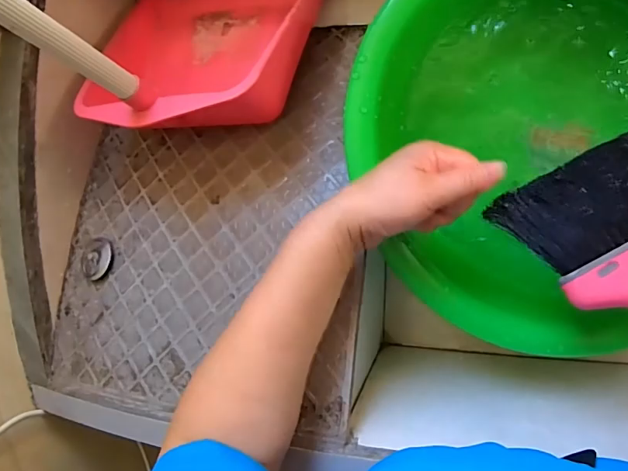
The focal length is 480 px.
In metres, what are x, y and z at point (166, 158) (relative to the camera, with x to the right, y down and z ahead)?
(-0.158, -0.082, 0.486)

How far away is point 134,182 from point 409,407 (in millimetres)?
362

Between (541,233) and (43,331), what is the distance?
0.48 m

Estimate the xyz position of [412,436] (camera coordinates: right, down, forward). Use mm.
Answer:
(77, 166, 364)

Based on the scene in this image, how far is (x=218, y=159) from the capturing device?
1.525 ft

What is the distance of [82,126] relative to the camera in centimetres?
49.4

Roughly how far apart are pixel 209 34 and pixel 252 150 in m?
0.15

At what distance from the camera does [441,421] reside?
0.38 m

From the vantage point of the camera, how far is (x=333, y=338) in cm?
37.6

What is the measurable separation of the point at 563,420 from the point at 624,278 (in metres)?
0.18

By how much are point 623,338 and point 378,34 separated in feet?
1.07

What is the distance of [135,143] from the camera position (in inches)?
19.85

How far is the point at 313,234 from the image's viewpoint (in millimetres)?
309

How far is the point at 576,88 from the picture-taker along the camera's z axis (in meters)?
0.39

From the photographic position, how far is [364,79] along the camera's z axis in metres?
0.37

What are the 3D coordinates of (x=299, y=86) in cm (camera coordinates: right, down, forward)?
(-1.9, -15.0, 46.8)

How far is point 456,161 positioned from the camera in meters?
0.32
